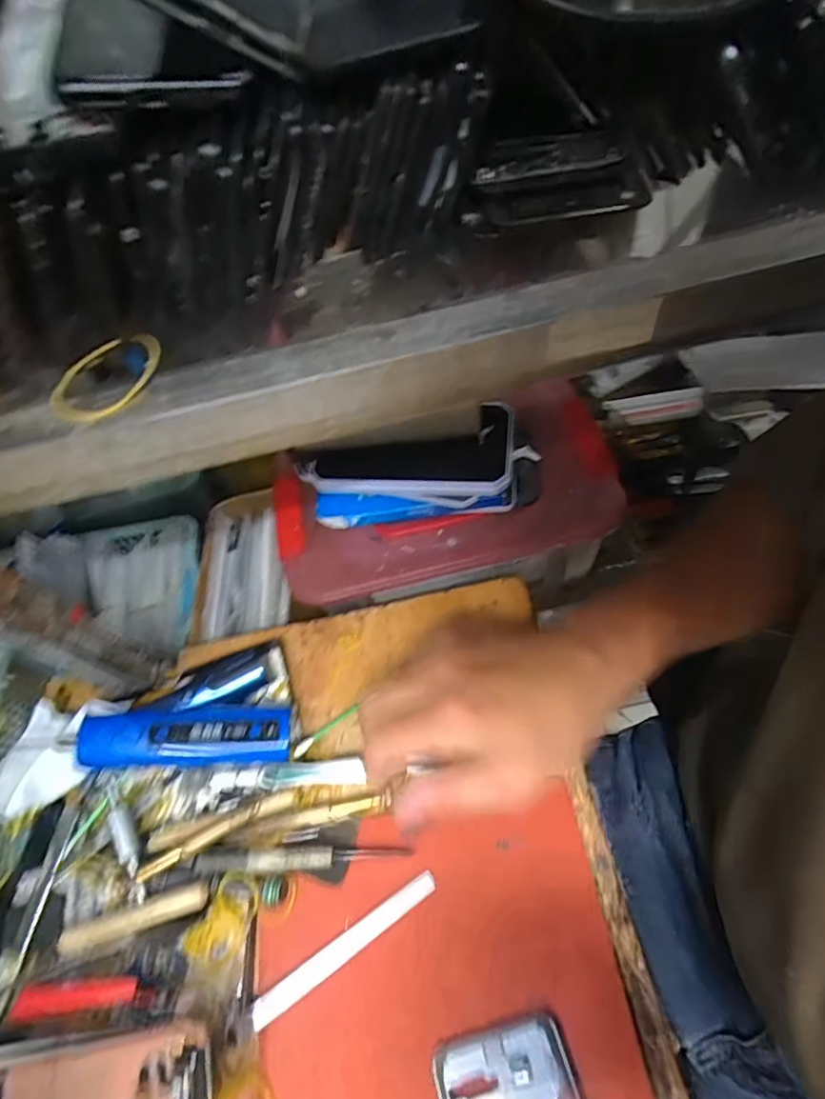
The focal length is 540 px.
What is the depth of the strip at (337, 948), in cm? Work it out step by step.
Edges: (251, 1024), (435, 880)
True size across the view: about 13.4 cm
Size in the image = sqrt((435 - 251)^2 + (1024 - 880)^2) = 234 px
Distance from the camera = focal length * true size / size in the image = 540 * 13.4 / 234 = 30.9 cm
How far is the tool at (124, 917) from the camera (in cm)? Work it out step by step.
Edges: (56, 948), (209, 891)
True size across the view: about 9.7 cm
Size in the image = sqrt((209 - 56)^2 + (948 - 891)^2) = 163 px
Distance from the camera = focal length * true size / size in the image = 540 * 9.7 / 163 = 32.1 cm
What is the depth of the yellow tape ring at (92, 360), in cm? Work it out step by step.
Edges: (56, 415), (159, 344)
True size across the view: about 5.7 cm
Size in the image = sqrt((159 - 56)^2 + (415 - 344)^2) = 125 px
Distance from the camera = focal length * true size / size in the image = 540 * 5.7 / 125 = 24.6 cm
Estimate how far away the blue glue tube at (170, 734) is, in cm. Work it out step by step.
Edges: (75, 739), (291, 734)
True size across the view: about 13.9 cm
Size in the image = sqrt((291 - 75)^2 + (739 - 734)^2) = 216 px
Distance from the camera = focal length * true size / size in the image = 540 * 13.9 / 216 = 34.8 cm
